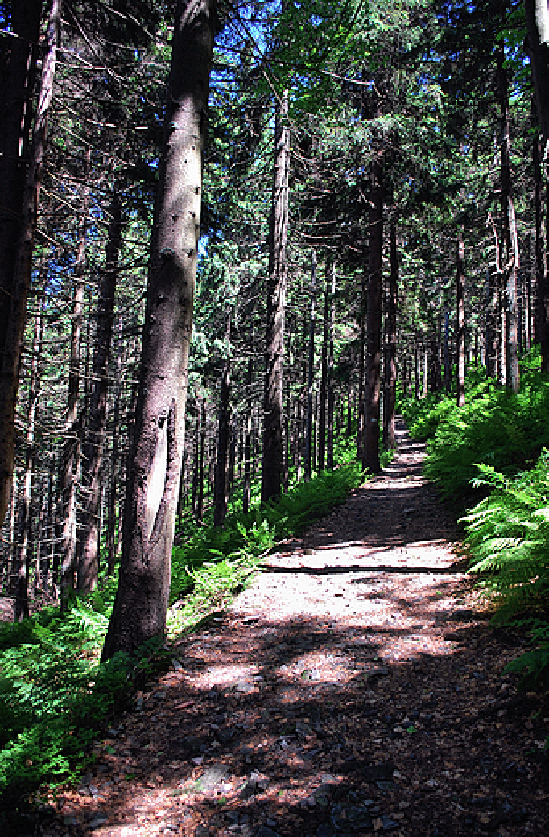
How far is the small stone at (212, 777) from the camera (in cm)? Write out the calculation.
Edges: (198, 791), (226, 764)
True size ≈ 21.2 cm
Size in the image = √((226 − 198)² + (791 − 764)²) = 39 px
Focal length ≈ 460 px
Depth = focal length × true size ÷ size in the image = 460 × 21.2 ÷ 39 = 250.1 cm
